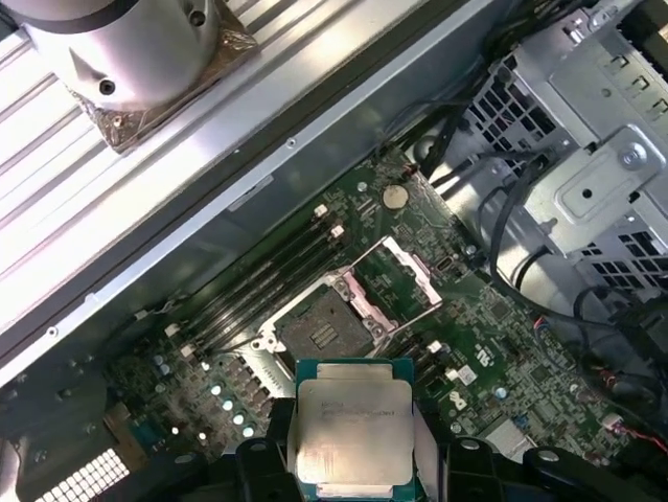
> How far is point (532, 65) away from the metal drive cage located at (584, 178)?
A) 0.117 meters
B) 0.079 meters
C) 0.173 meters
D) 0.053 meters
B
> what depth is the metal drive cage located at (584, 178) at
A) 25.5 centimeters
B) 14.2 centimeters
A
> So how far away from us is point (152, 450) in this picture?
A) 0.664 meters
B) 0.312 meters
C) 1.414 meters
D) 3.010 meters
B
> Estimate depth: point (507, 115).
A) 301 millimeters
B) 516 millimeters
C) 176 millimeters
A
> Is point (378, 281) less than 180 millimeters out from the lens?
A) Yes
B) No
B
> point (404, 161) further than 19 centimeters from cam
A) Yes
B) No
A
